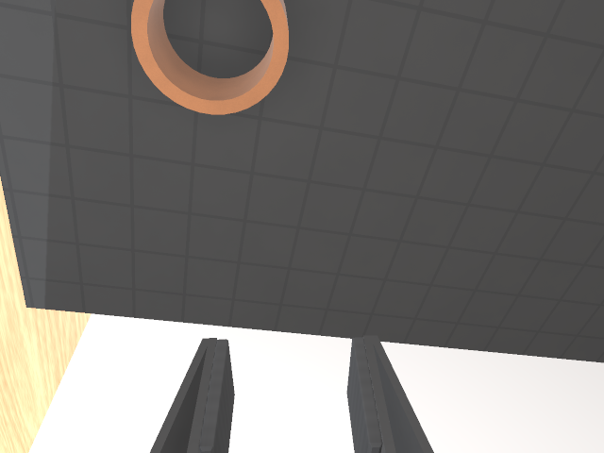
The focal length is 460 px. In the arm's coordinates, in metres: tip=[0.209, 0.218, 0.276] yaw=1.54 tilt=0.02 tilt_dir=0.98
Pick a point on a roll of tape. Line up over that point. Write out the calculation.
Roll of tape: at (196, 83)
Going straight down, the gripper lands at: (279, 55)
Offset right in the image ≈ -0.058 m
Offset up in the image ≈ -0.025 m
Image right, in the arm's axes = (cos(yaw), sin(yaw)) = (cos(1.54), sin(1.54)) = (0.031, 1.000)
Image up, in the arm's axes = (-sin(yaw), cos(yaw)) = (-1.000, 0.031)
Move = offset right * image right + offset up * image up = -0.058 * (0.031, 1.000) + (-0.025) * (-1.000, 0.031) = (0.023, -0.059) m
New position = tip + move = (0.209, 0.218) + (0.023, -0.059) = (0.232, 0.159) m
Distance to move = sqrt(0.023^2 + (-0.059)^2) = 0.063 m
Lined up before the move (within 0.02 m)? 0.063 >= 0.02, so no
